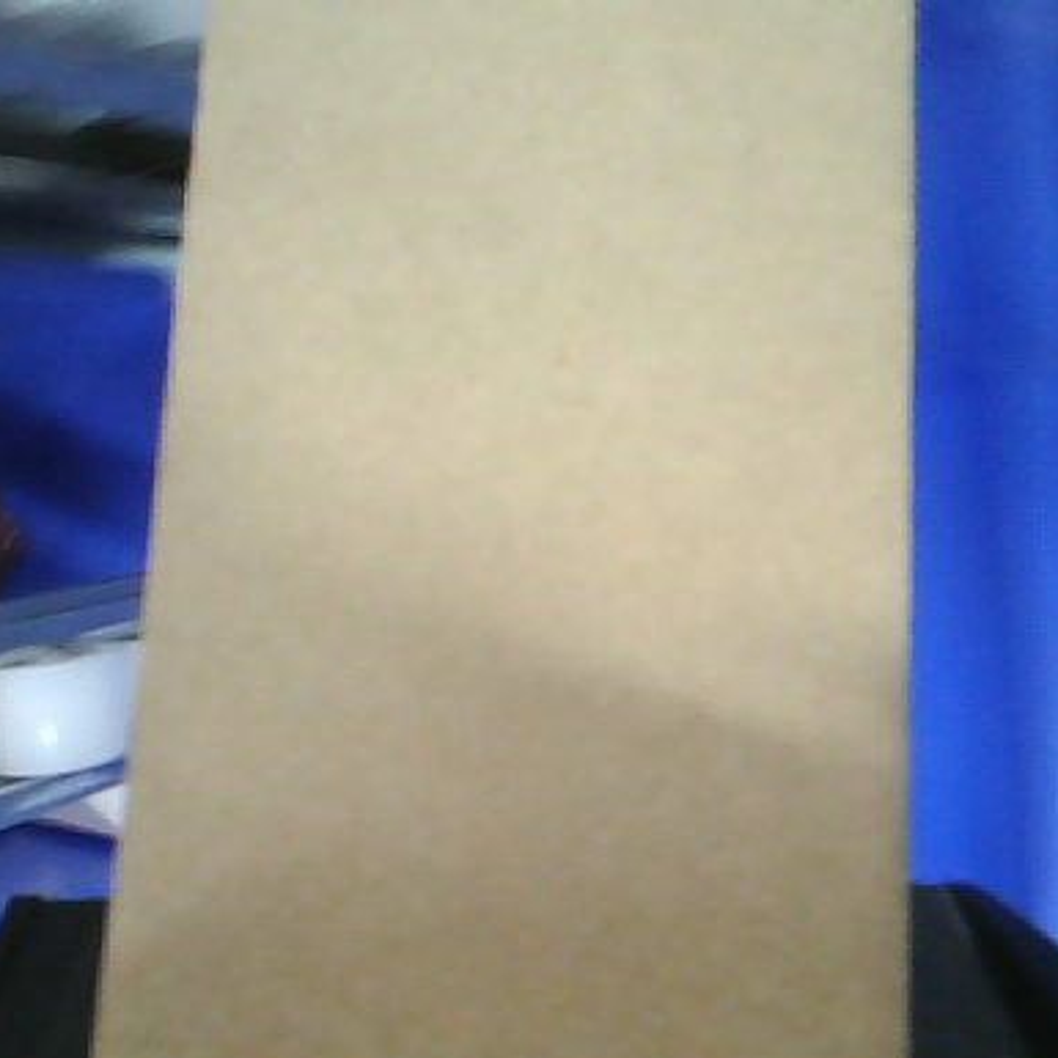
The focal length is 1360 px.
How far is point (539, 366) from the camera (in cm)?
8.6
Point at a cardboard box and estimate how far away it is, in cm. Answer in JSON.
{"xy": [515, 688], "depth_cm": 8.4}
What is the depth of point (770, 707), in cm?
8.4
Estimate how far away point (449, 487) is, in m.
0.085
